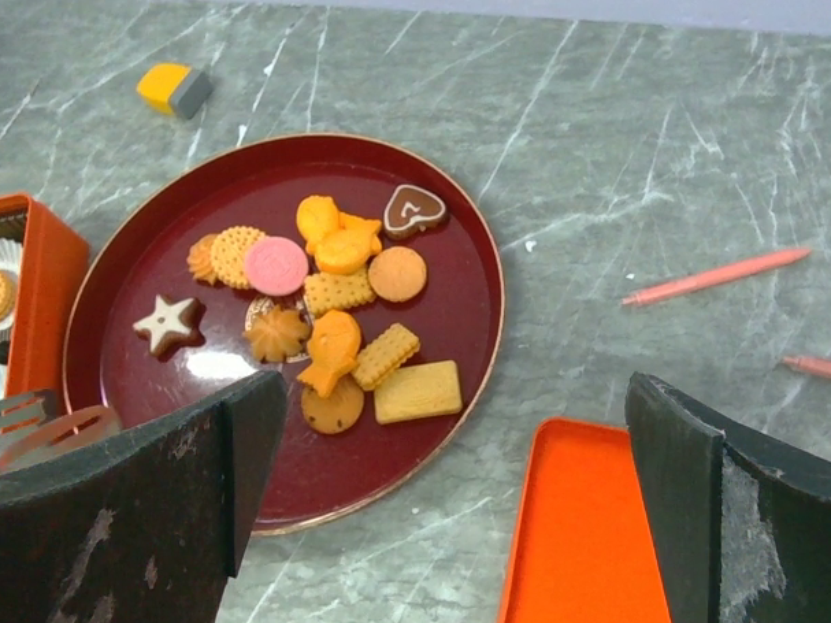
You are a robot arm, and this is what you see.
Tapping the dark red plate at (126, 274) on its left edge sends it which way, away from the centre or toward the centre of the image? toward the centre
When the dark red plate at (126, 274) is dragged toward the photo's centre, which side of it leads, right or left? right
